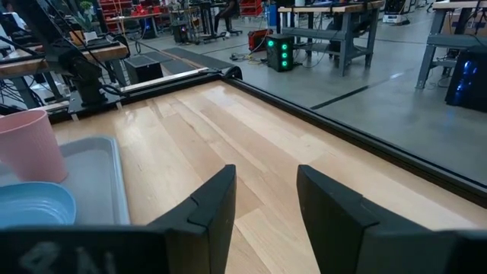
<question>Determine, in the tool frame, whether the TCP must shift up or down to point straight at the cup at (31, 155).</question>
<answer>down</answer>
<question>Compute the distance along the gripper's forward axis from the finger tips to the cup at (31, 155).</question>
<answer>21.5 cm</answer>
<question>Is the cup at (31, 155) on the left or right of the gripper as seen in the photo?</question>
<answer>left</answer>
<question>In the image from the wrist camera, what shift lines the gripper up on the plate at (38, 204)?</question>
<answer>29.3 cm to the left; 14.9 cm down</answer>
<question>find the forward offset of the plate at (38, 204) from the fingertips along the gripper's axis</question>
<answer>17.9 cm</answer>
